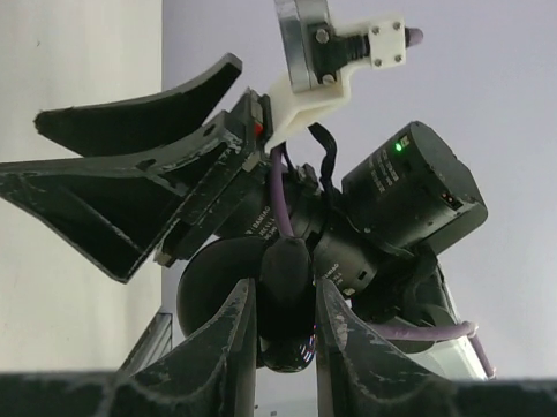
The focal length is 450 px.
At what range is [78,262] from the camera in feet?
1.459

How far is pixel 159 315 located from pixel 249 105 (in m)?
0.699

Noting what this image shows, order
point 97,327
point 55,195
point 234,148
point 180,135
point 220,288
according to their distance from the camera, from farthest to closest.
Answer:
1. point 97,327
2. point 180,135
3. point 55,195
4. point 234,148
5. point 220,288

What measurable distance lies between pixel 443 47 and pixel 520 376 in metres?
0.670

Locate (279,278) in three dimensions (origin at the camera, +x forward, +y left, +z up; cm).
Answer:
(14.3, 0.0, -2.2)

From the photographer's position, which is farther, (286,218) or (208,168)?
(286,218)

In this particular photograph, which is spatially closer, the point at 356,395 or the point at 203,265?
the point at 356,395

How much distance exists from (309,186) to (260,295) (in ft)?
0.421

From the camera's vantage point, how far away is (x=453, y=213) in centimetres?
24.0

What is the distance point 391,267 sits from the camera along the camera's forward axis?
0.930ft

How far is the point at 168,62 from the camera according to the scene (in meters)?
0.788

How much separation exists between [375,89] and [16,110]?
60.7cm

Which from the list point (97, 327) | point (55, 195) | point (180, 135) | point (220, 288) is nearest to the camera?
point (220, 288)

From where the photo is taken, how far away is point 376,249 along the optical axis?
0.893ft

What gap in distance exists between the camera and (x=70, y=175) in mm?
210

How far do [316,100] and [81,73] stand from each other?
312 mm

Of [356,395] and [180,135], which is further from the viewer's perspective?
[180,135]

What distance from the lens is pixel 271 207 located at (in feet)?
0.793

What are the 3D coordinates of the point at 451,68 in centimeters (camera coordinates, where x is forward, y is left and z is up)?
(79.2, -30.6, 24.7)

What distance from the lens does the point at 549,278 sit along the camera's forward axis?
85.7cm

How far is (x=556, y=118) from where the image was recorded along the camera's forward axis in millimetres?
806

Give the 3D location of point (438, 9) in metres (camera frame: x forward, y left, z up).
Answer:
(0.776, -0.277, 0.343)

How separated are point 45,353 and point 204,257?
29.2cm
